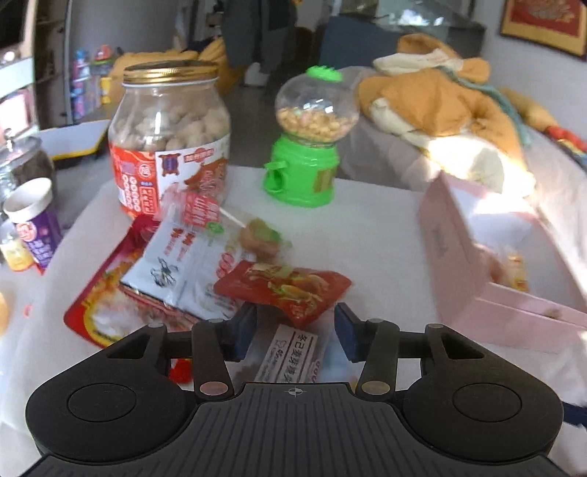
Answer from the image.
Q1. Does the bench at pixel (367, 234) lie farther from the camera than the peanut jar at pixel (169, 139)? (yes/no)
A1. Yes.

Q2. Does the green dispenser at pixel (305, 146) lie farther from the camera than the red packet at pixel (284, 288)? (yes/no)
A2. Yes.

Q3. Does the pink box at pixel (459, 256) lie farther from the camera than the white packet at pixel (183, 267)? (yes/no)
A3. Yes.

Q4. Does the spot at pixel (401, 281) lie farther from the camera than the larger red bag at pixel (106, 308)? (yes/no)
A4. Yes.

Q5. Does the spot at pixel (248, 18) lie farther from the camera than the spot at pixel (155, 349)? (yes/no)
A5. Yes.

